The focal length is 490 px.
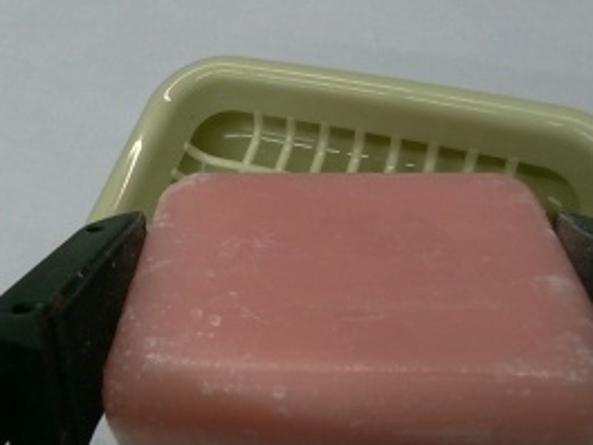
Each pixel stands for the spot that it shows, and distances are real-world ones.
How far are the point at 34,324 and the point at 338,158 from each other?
0.092 metres

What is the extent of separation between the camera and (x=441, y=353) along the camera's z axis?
6.4cm

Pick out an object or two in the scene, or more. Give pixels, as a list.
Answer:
- pink soap bar [367,315]

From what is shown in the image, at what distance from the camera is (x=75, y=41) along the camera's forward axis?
7.65 inches

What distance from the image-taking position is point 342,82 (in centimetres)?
12.5

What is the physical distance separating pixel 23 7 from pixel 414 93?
7.08 inches

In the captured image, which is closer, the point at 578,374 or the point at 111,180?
the point at 578,374

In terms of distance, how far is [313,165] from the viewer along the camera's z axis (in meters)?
0.135

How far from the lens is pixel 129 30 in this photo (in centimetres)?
19.2

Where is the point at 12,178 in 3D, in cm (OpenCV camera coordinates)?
(-9.9, -1.5, 17.1)

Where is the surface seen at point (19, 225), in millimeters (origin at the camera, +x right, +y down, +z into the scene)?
(-92, 1, 163)

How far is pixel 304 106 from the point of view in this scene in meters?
0.131

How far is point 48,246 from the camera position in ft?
0.517

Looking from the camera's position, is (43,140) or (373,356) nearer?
(373,356)

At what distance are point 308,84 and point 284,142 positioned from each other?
20mm

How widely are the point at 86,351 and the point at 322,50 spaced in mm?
136

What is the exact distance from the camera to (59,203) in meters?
0.164

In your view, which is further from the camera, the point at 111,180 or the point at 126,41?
the point at 126,41
